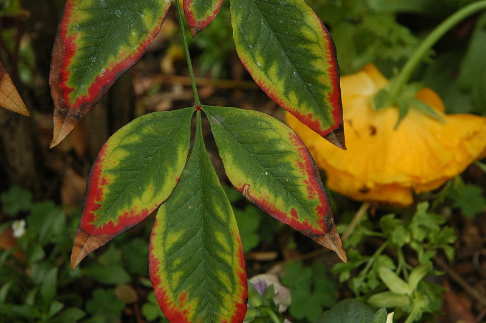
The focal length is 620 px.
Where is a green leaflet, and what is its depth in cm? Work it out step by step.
Pixel: (132, 177)
Edges: (71, 265), (191, 107)
Size in pixels = sqrt((191 - 71)^2 + (265 - 107)^2) = 198 px
Physical size: about 5.2 cm
Distance = focal length * physical size / size in pixels = 620 * 5.2 / 198 = 16.3 cm
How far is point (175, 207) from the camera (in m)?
0.165
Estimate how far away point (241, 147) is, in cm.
16.7
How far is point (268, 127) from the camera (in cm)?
16.6
